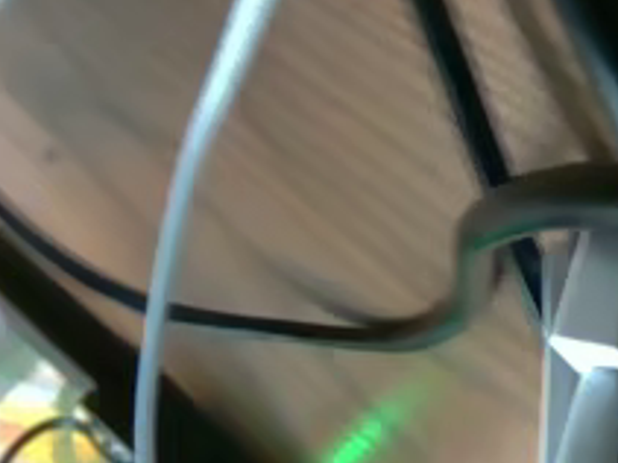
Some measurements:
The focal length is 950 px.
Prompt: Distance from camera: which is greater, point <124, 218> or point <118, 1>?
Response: Point <124, 218>.

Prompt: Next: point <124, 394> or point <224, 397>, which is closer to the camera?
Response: Point <224, 397>.

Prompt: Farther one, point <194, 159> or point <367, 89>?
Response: Point <194, 159>.

